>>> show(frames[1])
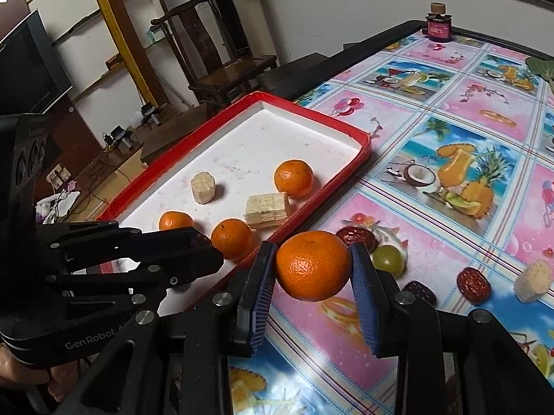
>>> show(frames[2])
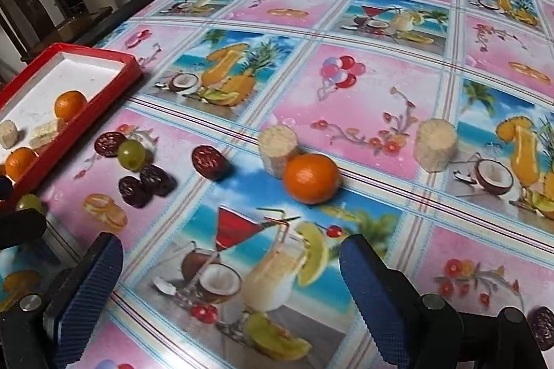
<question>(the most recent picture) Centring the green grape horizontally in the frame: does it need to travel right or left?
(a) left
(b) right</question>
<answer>b</answer>
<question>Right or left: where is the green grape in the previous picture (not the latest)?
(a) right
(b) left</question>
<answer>a</answer>
